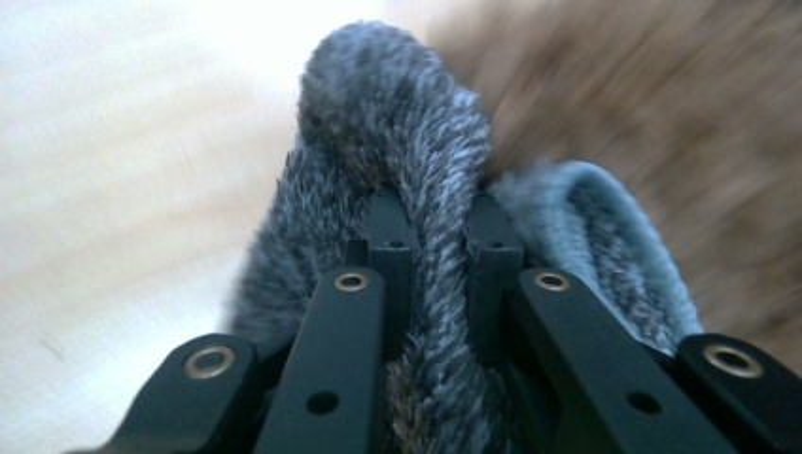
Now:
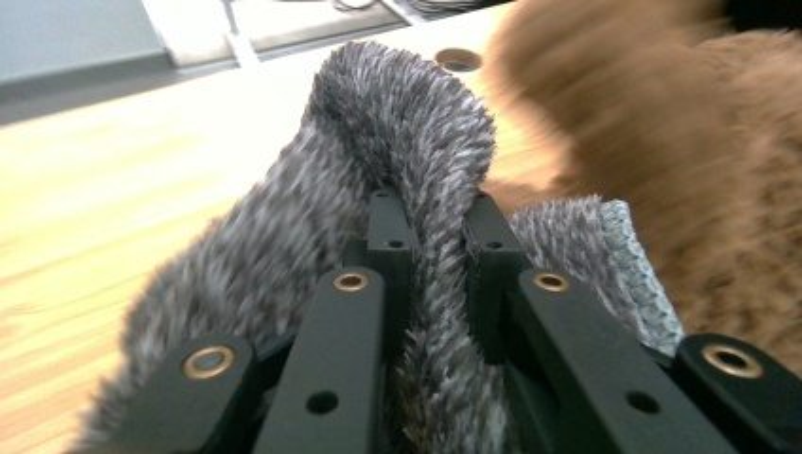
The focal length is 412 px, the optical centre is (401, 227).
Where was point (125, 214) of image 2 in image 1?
[93, 44]
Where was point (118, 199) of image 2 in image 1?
[80, 24]
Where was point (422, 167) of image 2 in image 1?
moved
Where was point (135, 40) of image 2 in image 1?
out of view
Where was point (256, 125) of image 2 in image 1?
out of view
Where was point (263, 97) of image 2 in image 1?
out of view
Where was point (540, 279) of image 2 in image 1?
on the gripper
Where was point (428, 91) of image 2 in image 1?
moved
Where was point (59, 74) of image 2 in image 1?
out of view
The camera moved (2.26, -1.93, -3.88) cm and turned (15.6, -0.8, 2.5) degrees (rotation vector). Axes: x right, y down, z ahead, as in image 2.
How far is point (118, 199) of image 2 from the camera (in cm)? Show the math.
Match in image 1: (80, 24)
Lens distortion: small
Without the rotation = (80, 24) rotated by (-15.6, 0.8, -2.5) degrees = (110, 163)
Parallax in y = 163 − 199 = -36 px
Pixels from centre = 163 − 227 = -64 px
Depth = (focal length × move down − pixels from centre × move ahead) / parallax = (412 × (-1.93) − (-64) × (-3.88)) / (-36) = (-795.16 − 248.32) / (-36) = -1043.48 / (-36) = 29.0 cm
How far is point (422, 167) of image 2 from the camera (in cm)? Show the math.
Match in image 1: it moved, so can't triangulate
Estimated depth ≈ 9.9 cm
